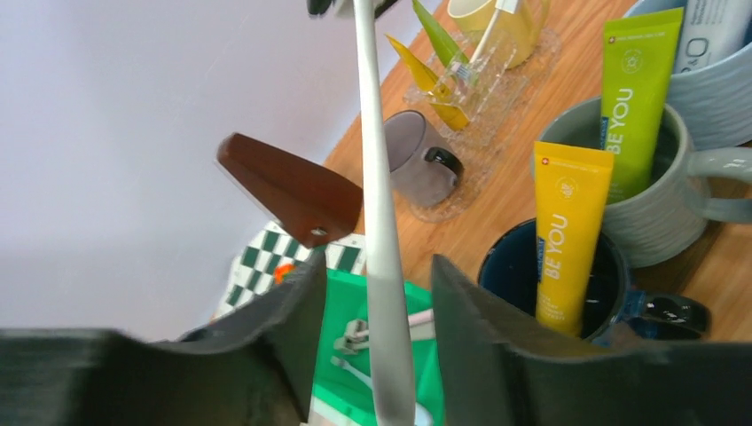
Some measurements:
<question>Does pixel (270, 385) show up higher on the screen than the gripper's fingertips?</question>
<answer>no</answer>
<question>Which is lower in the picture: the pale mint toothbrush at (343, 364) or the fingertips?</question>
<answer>the pale mint toothbrush at (343, 364)</answer>
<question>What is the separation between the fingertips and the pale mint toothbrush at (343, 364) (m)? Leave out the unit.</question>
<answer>0.322</answer>
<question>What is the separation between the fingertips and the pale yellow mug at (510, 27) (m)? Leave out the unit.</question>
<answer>0.362</answer>
